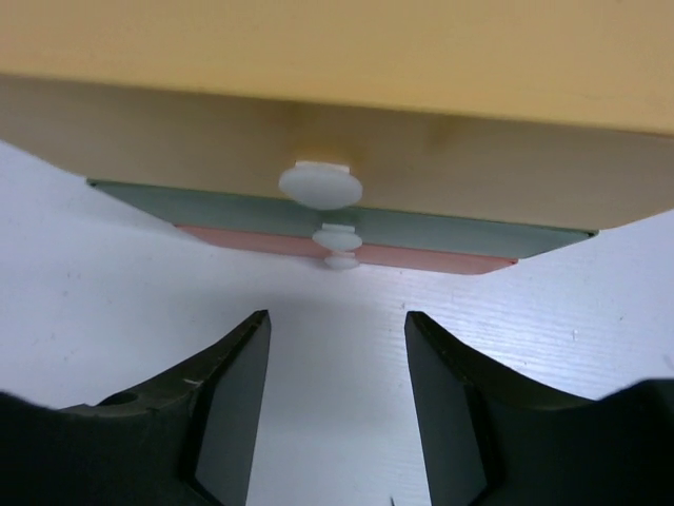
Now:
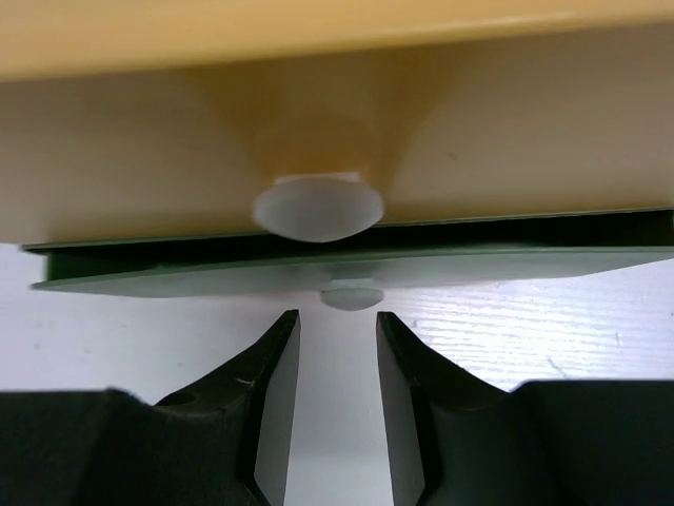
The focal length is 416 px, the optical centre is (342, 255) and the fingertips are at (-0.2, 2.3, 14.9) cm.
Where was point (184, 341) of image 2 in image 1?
[198, 302]
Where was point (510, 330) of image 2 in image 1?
[484, 319]
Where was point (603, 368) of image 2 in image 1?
[559, 358]
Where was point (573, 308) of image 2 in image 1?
[539, 305]
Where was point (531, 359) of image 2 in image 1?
[499, 346]
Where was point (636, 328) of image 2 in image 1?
[590, 328]
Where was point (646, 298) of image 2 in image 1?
[600, 304]
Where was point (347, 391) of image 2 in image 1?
[336, 362]
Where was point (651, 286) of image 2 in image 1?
[605, 293]
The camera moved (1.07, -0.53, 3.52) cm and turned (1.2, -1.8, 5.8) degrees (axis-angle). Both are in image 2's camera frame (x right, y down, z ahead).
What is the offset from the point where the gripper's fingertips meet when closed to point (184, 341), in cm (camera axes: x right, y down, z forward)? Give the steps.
Same point in image 1: (198, 302)
Lens distortion: small
With the camera's turn undone = (198, 302) rotated by (-1.2, 1.8, -5.8) degrees = (218, 324)
Disparity in x = 218 - 184 = 34 px
Pixels from centre = 218 - 342 = -124 px
Depth = (focal length * move right - pixels from centre * move ahead) / disparity = (416 * 1.07 - (-124) * 3.52) / 34 = (445.12 - (-436.48)) / 34 = 881.6 / 34 = 25.9 cm
Right of the camera = (x - centre x) * depth / focal length = (184 - 342) * 25.9 / 416 = -9.8 cm
Down from the camera = (y - centre y) * depth / focal length = (341 - 255) * 25.9 / 416 = 5.4 cm
Offset = (right, down, depth) - fingertips = (-9.8, 5.4, 25.9) - (-0.2, 2.3, 14.9) = (-9.6, 3.1, 11.0) cm
Between the fingers? no
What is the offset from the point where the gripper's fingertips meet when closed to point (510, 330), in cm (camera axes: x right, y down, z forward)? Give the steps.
Same point in image 1: (484, 319)
Lens distortion: small
With the camera's turn undone = (484, 319) rotated by (-1.2, 1.8, -5.8) degrees = (506, 313)
Disparity in y = 313 - 330 = -17 px
Pixels from centre = 313 - 255 = 58 px
Depth = (focal length * move down - pixels from centre * move ahead) / disparity = (416 * (-0.53) - 58 * 3.52) / (-17) = (-220.48 - 204.16) / (-17) = -424.64 / (-17) = 25.0 cm
Right of the camera = (x - centre x) * depth / focal length = (510 - 342) * 25.0 / 416 = 10.1 cm
Down from the camera = (y - centre y) * depth / focal length = (330 - 255) * 25.0 / 416 = 4.5 cm
Offset = (right, down, depth) - fingertips = (10.1, 4.5, 25.0) - (-0.2, 2.3, 14.9) = (10.3, 2.2, 10.1) cm
Between the fingers? no
